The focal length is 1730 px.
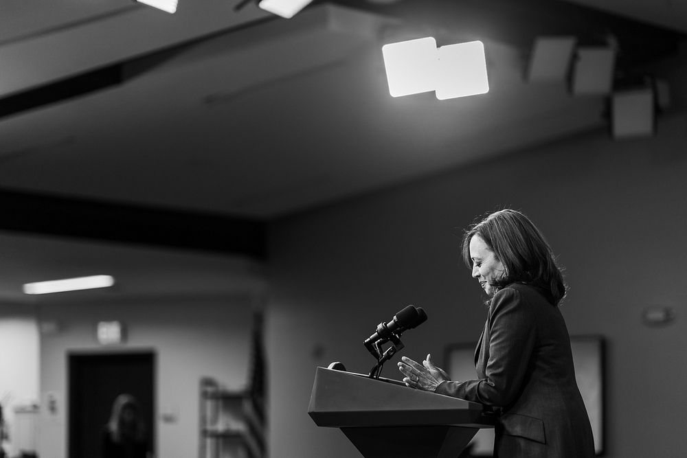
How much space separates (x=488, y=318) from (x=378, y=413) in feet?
1.23

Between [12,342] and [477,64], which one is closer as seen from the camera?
[477,64]

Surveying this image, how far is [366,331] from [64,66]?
6631mm

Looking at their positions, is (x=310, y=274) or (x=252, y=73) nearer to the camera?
(x=252, y=73)

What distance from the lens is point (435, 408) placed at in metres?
3.47

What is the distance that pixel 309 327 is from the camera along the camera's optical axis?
1490cm

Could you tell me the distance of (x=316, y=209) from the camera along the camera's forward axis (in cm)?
1502

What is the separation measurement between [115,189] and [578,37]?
4998 mm

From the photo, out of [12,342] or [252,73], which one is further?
[12,342]

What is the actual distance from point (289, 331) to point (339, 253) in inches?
46.6

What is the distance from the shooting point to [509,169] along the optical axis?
12.1 m

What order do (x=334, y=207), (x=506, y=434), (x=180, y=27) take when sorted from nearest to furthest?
(x=506, y=434)
(x=180, y=27)
(x=334, y=207)

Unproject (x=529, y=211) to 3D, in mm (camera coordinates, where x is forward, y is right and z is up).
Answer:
(11679, 1256, 116)

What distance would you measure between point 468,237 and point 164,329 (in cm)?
1504

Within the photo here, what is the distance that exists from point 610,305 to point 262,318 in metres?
7.57

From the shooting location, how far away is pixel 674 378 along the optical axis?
9.74 m

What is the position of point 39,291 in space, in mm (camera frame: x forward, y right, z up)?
(17024, -2995, -616)

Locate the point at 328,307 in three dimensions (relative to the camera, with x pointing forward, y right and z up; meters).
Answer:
(14.59, -0.12, -0.66)

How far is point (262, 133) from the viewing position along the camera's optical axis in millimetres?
10826

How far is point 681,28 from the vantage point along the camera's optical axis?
9328 mm

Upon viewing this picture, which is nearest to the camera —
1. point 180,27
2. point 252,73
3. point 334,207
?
point 180,27

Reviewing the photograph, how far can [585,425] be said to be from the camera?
3.66 meters

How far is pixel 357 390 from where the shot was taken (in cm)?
364
